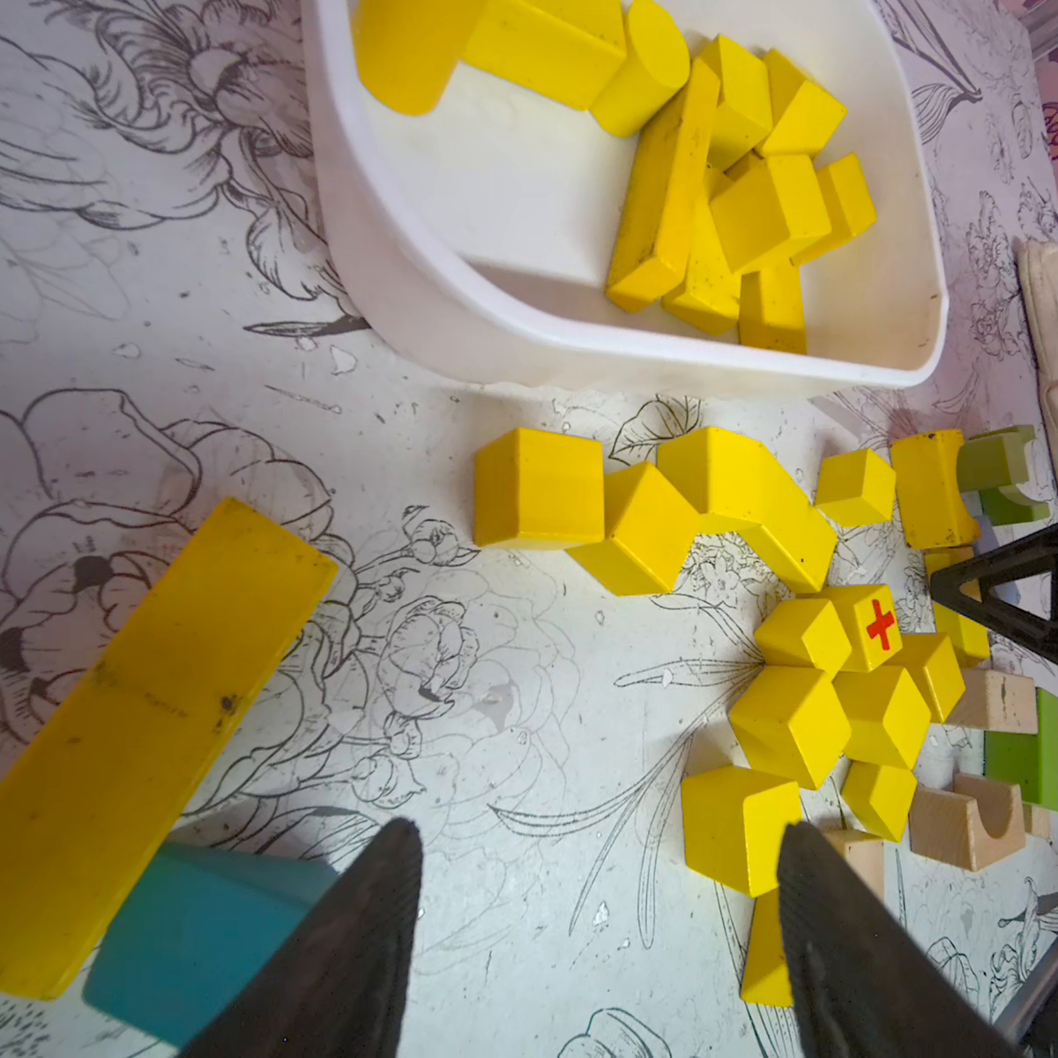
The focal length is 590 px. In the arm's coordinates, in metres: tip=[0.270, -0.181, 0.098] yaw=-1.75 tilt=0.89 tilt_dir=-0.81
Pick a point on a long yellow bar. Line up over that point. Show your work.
Long yellow bar: pixel (108, 732)
Where the gripper would land: (417, 770)
Gap right in the picture ~ -0.069 m
Gap up in the picture ~ 0.016 m
Picture right, in the arm's axes = (cos(yaw), sin(yaw)) = (cos(-1.75), sin(-1.75)) = (-0.178, -0.984)
Picture up, in the arm's axes = (-sin(yaw), cos(yaw)) = (0.984, -0.178)
Move = gap right * picture right + gap up * picture up = -0.069 * (-0.178, -0.984) + 0.016 * (0.984, -0.178) = (0.028, 0.065) m
Target = tip + move = (0.270, -0.181) + (0.028, 0.065) = (0.298, -0.116) m
Distance to move = sqrt(0.028**2 + 0.065**2) = 0.071 m
Lined up before moving (within 0.02 m)? 0.071 >= 0.02, so no
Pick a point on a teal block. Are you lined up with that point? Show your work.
Teal block: pixel (199, 924)
Where the gripper would land: (417, 770)
Gap right in the picture ~ -0.049 m
Gap up in the picture ~ -0.021 m
Picture right, in the arm's axes = (cos(yaw), sin(yaw)) = (cos(-1.75), sin(-1.75)) = (-0.178, -0.984)
Picture up, in the arm's axes = (-sin(yaw), cos(yaw)) = (0.984, -0.178)
Move = gap right * picture right + gap up * picture up = -0.049 * (-0.178, -0.984) + (-0.021) * (0.984, -0.178) = (-0.012, 0.052) m
Target = tip + move = (0.270, -0.181) + (-0.012, 0.052) = (0.258, -0.129) m
Distance to move = sqrt((-0.012)**2 + 0.052**2) = 0.053 m
Lined up (within 0.02 m)? 0.053 >= 0.02, so no
